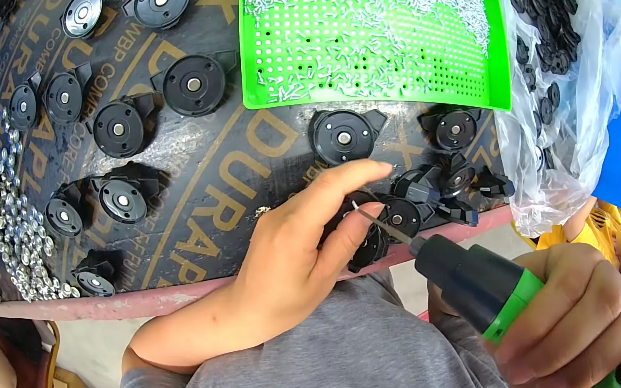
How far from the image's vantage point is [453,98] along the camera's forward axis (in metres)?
0.20

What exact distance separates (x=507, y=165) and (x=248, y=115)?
0.969ft

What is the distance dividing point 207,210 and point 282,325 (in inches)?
4.12

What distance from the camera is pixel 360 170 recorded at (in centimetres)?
14.4

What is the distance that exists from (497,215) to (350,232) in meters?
0.25

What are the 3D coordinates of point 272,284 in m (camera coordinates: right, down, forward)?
(-0.023, 0.053, 0.141)

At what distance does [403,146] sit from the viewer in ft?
0.70

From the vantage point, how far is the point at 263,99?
163mm

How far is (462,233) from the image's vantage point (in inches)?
10.03

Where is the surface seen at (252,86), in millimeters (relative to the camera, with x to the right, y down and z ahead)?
(-40, -73, 159)

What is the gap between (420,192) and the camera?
210mm

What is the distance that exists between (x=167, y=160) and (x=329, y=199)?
5.03 inches

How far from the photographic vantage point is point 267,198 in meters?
0.20

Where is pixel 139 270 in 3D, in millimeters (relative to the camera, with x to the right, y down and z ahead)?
(-159, 67, 188)

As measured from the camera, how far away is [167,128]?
0.17 meters

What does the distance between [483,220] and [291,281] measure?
0.858ft

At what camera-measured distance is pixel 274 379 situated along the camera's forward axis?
5.78 inches
